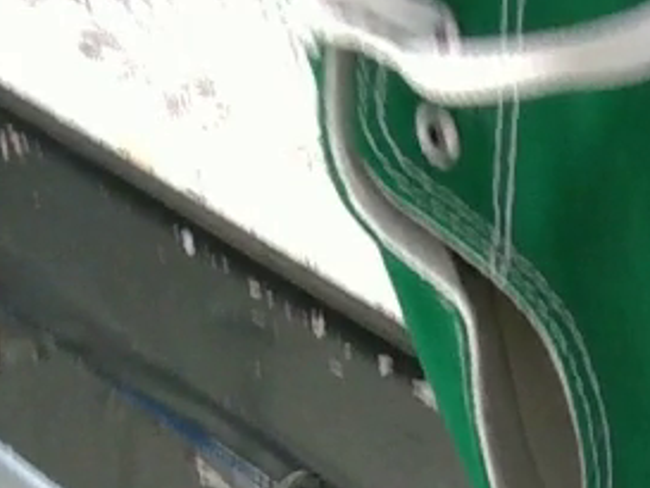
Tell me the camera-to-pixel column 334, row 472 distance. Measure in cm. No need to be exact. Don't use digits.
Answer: twenty-nine centimetres
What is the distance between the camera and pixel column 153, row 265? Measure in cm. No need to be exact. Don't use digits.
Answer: thirty-two centimetres
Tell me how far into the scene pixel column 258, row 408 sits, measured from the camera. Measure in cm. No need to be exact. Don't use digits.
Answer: thirty centimetres
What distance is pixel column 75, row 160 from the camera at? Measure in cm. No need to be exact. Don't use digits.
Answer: thirty-three centimetres
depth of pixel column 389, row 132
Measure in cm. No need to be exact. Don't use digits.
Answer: seventeen centimetres
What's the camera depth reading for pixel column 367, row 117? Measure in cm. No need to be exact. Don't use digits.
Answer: seventeen centimetres
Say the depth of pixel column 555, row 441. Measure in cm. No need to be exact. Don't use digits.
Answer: seventeen centimetres
